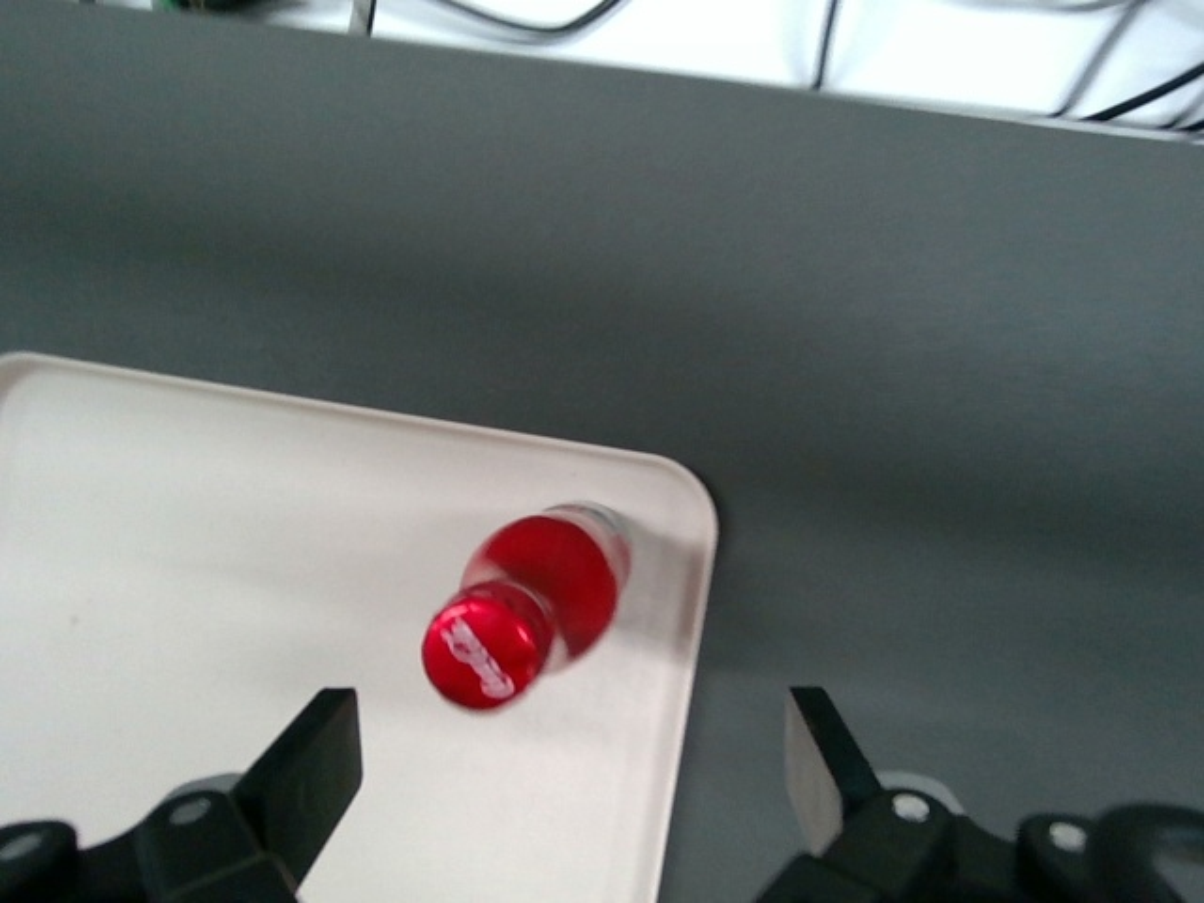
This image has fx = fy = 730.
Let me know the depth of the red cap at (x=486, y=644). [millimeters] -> 196 millimeters
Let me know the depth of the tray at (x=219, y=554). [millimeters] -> 356 millimeters
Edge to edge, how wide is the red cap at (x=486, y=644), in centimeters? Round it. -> 4 centimeters
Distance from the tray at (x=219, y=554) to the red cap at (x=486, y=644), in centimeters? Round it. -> 23 centimeters
